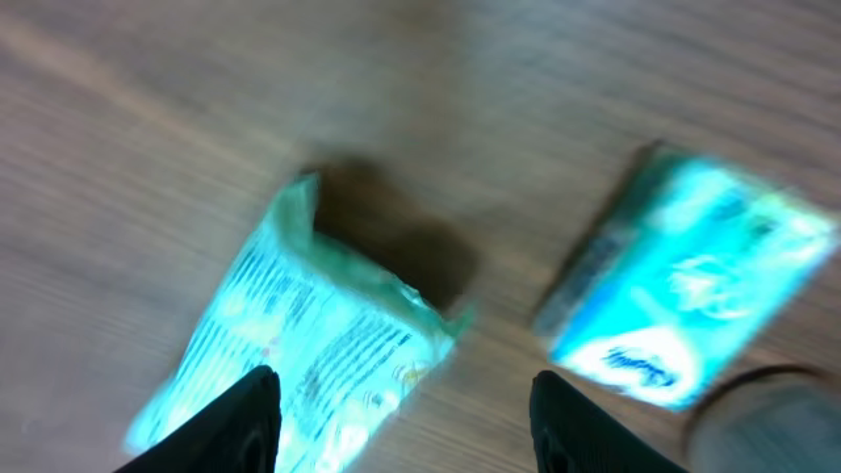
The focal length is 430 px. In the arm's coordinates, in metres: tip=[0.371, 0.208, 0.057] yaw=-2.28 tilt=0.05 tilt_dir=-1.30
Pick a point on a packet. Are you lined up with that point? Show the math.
Packet: at (704, 251)
Spot straight below the gripper: (414, 314)
Gap right in the picture ≈ 0.084 m
Gap up in the picture ≈ 0.018 m
Picture right, in the arm's axes = (cos(yaw), sin(yaw)) = (cos(-2.28), sin(-2.28)) = (-0.651, -0.759)
Picture up, in the arm's axes = (-sin(yaw), cos(yaw)) = (0.759, -0.651)
Move = gap right × picture right + gap up × picture up = 0.084 × (-0.651, -0.759) + 0.018 × (0.759, -0.651) = (-0.041, -0.075) m
Goal = tip + move = (0.371, 0.208) + (-0.041, -0.075) = (0.330, 0.133) m
Length of the move = √((-0.041)² + (-0.075)²) = 0.085 m
Lined up (within 0.02 m)? 0.085 ≥ 0.02, so no
